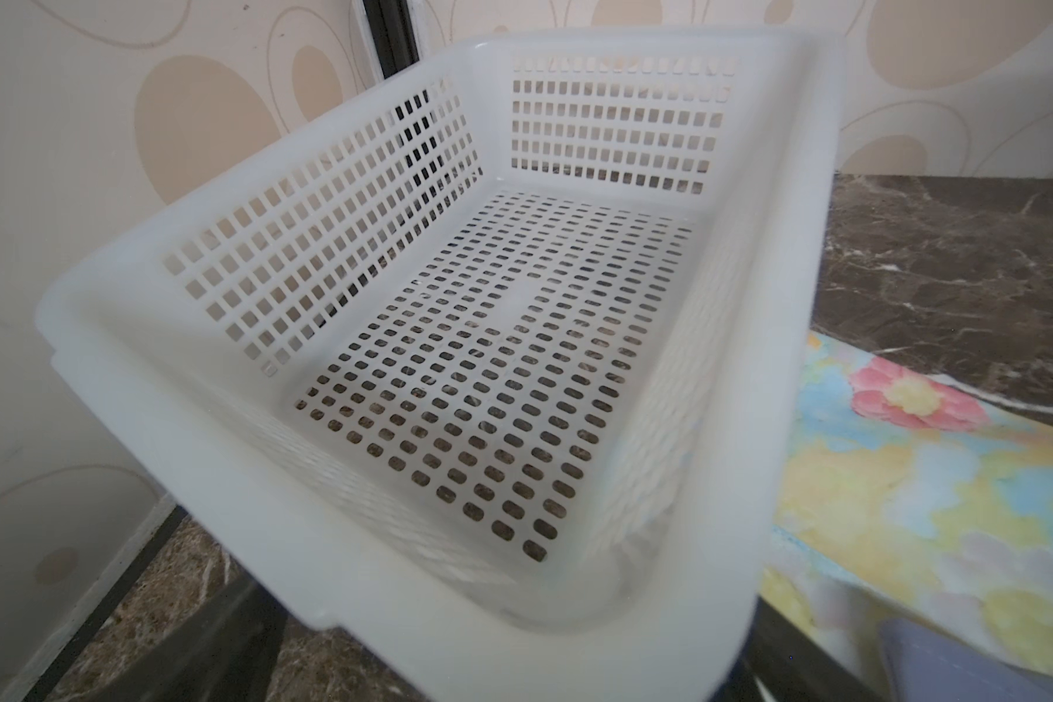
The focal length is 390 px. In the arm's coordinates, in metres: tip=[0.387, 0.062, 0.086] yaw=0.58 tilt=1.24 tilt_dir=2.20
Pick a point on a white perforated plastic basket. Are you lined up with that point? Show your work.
White perforated plastic basket: at (442, 349)
Where the gripper would land, going straight down: (515, 638)
Error right in the image ≈ -0.038 m
Error up in the image ≈ 0.142 m
Image right, in the arm's axes = (cos(yaw), sin(yaw)) = (cos(0.58), sin(0.58)) = (0.836, 0.548)
Image up, in the arm's axes = (-sin(yaw), cos(yaw)) = (-0.548, 0.836)
Move = error right × image right + error up × image up = -0.038 × (0.836, 0.548) + 0.142 × (-0.548, 0.836) = (-0.110, 0.098) m
Goal = tip + move = (0.387, 0.062) + (-0.110, 0.098) = (0.277, 0.160) m
Distance to move = √((-0.110)² + 0.098²) = 0.147 m
Lined up (within 0.02 m)? 0.147 ≥ 0.02, so no
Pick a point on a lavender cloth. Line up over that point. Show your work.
Lavender cloth: at (933, 668)
Where the gripper would land, going straight down: (515, 638)
Error right in the image ≈ 0.137 m
Error up in the image ≈ -0.011 m
Image right, in the arm's axes = (cos(yaw), sin(yaw)) = (cos(0.58), sin(0.58)) = (0.836, 0.548)
Image up, in the arm's axes = (-sin(yaw), cos(yaw)) = (-0.548, 0.836)
Move = error right × image right + error up × image up = 0.137 × (0.836, 0.548) + (-0.011) × (-0.548, 0.836) = (0.121, 0.066) m
Goal = tip + move = (0.387, 0.062) + (0.121, 0.066) = (0.508, 0.128) m
Distance to move = √(0.121² + 0.066²) = 0.138 m
Lined up before the move (within 0.02 m)? 0.138 ≥ 0.02, so no
